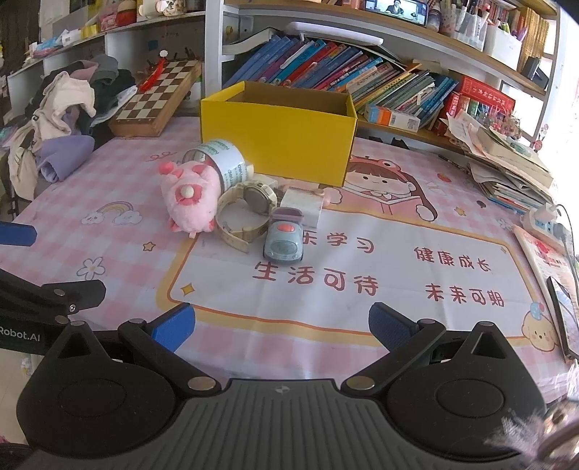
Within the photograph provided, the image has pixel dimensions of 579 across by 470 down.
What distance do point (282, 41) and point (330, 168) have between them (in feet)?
1.490

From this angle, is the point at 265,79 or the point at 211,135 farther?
the point at 265,79

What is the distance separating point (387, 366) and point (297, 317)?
18.8cm

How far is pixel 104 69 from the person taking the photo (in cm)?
51.0

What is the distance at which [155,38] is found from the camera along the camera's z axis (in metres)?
0.743

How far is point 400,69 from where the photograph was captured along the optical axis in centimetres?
56.6

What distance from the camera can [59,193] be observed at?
1.207ft

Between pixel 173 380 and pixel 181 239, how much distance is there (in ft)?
0.895

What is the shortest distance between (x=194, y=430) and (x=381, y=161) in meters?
0.579

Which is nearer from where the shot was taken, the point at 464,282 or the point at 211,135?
the point at 464,282

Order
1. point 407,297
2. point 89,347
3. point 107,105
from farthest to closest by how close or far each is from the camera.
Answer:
1. point 107,105
2. point 407,297
3. point 89,347

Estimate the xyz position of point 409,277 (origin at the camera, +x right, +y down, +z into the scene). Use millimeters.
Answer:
(153, 44, 292)

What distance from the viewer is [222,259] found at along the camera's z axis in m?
0.292

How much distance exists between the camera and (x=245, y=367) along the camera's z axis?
0.204m

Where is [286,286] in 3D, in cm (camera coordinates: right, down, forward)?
(0.6, 4.6, 27.2)

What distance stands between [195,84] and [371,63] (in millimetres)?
493

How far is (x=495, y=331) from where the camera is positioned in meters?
0.067

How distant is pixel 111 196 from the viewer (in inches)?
14.40

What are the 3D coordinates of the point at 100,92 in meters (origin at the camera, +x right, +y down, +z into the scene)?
(-0.463, -0.382, 0.504)

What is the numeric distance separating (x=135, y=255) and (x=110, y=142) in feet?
1.391

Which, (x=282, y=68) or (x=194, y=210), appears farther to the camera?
(x=282, y=68)

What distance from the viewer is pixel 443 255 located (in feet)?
1.066

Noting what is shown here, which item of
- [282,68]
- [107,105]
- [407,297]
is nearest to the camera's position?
[407,297]
